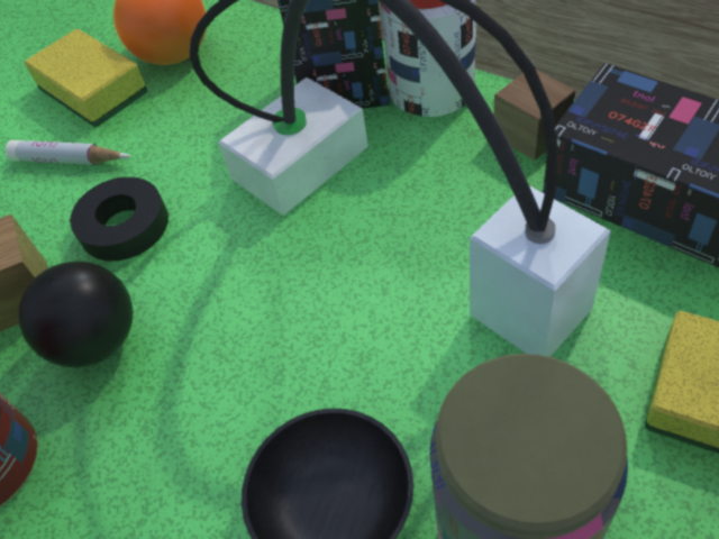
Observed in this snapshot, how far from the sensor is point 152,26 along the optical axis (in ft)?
2.17

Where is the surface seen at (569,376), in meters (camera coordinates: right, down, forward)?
(0.087, 0.044, 0.309)

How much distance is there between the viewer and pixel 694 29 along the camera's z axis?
86.6cm

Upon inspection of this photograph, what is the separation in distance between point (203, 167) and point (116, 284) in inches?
6.40

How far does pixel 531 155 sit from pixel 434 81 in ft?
0.32

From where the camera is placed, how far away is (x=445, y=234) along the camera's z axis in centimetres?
55.7

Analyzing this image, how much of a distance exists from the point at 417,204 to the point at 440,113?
0.313 ft

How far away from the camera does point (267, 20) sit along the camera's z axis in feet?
2.44

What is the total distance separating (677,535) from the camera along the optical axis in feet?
1.35

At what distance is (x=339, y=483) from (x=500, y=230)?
0.18m

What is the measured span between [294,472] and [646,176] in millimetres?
296

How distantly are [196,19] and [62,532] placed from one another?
442 millimetres

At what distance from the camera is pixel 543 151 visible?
59.1 centimetres

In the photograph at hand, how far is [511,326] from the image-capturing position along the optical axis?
47.8 cm

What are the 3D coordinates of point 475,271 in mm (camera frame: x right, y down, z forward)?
(72, 1, 465)

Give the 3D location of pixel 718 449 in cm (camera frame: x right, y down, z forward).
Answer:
(20.9, 10.5, 43.1)

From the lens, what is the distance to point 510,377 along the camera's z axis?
1.023 ft

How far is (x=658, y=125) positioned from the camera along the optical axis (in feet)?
1.68
